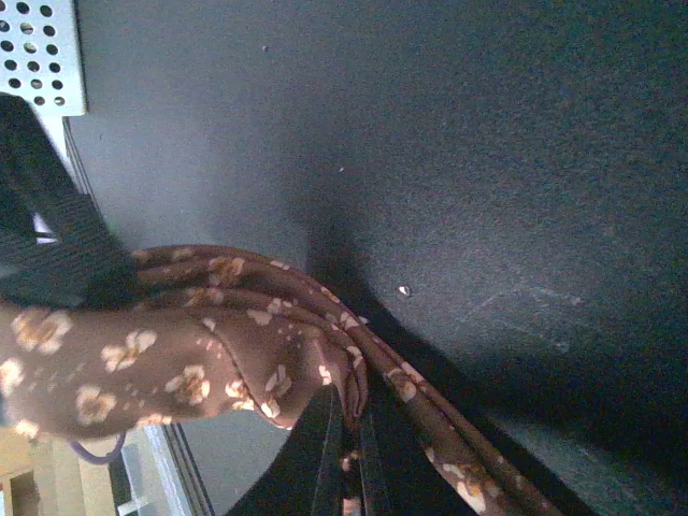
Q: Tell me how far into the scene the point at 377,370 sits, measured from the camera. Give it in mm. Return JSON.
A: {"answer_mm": 88}
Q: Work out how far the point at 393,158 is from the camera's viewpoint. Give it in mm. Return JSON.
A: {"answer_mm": 84}
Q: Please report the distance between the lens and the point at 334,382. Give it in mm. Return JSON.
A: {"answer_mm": 86}
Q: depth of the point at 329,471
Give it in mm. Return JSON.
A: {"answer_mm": 67}
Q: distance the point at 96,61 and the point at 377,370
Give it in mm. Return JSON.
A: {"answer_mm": 363}
